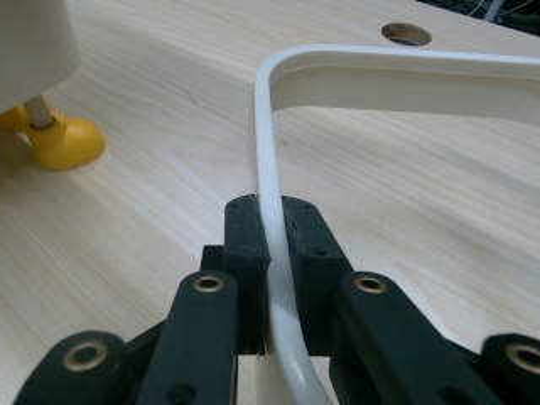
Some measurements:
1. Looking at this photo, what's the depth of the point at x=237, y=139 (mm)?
265
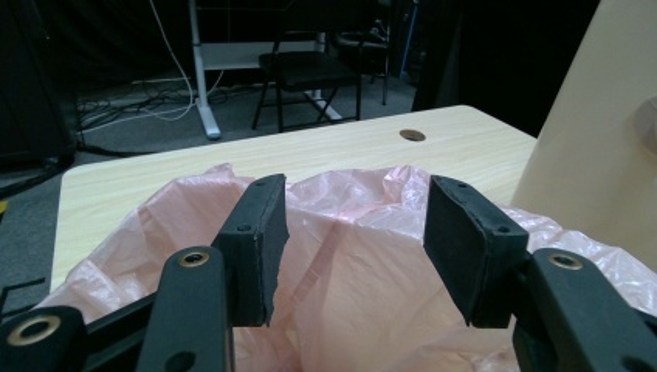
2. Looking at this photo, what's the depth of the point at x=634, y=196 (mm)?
182
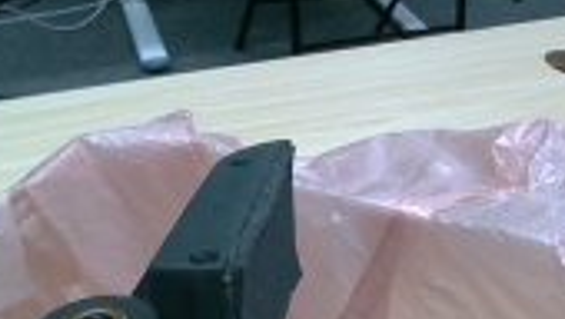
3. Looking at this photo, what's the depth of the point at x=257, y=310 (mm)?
83
